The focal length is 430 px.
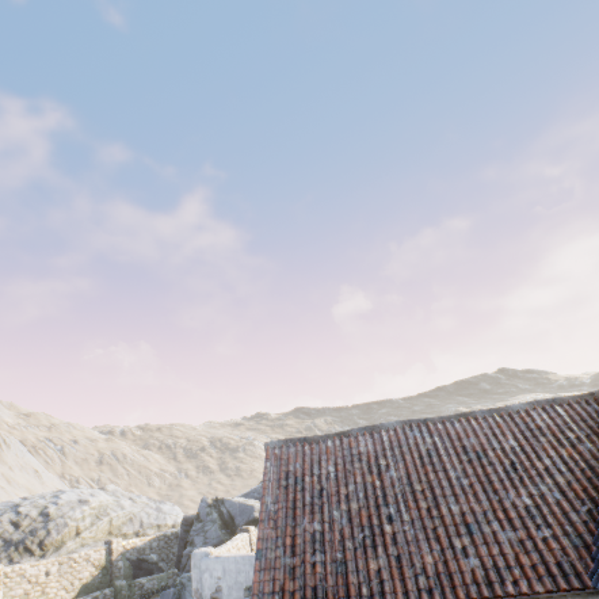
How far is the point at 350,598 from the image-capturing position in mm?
6612

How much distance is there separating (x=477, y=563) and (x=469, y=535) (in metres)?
0.52

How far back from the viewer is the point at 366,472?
909 cm

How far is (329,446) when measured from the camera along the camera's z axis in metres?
10.1

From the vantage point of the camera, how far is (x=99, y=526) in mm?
27484

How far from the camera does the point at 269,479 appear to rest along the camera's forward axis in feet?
31.1

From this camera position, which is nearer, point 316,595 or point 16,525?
point 316,595

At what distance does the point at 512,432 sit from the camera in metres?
9.39

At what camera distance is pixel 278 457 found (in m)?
10.1

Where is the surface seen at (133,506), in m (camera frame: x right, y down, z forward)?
(-13.16, 16.58, 32.15)

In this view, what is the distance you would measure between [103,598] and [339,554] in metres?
19.5

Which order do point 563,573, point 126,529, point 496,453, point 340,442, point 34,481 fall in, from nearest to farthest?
point 563,573 < point 496,453 < point 340,442 < point 126,529 < point 34,481

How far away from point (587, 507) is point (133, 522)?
3099cm

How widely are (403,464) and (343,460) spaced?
1325 millimetres

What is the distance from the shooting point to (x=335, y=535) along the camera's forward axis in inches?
305

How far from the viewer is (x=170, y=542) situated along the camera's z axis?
2507 centimetres

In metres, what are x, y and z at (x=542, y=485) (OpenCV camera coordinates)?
(4.61, 3.61, 8.02)

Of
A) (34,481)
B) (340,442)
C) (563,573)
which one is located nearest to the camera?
(563,573)

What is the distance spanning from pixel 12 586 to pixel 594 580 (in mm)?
22641

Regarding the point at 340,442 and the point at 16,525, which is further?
the point at 16,525

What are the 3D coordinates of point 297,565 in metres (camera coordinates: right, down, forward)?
(-0.04, 4.85, 7.30)

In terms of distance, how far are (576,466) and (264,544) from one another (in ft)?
20.5

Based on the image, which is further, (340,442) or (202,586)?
(202,586)
